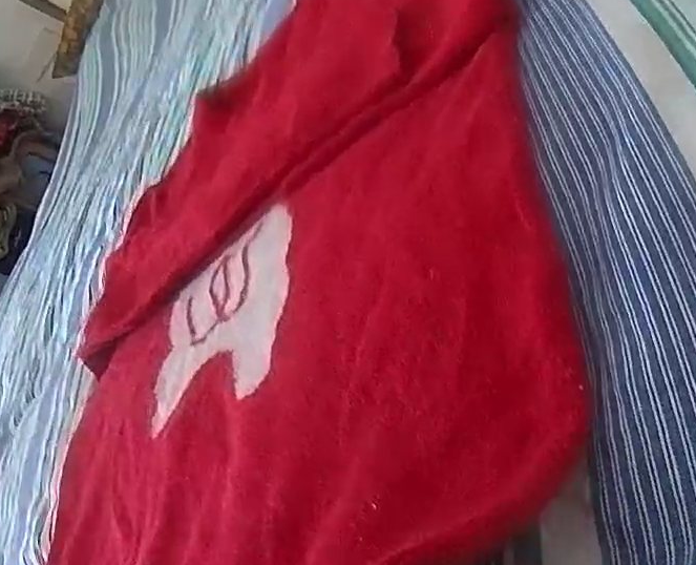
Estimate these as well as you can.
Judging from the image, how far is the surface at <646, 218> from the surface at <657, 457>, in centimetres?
6.1
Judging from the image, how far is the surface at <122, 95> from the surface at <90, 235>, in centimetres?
77.6
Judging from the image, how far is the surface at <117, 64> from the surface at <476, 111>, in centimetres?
141.3
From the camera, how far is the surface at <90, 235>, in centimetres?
68.9
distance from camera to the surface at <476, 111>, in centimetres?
21.5
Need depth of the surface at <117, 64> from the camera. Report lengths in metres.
1.419
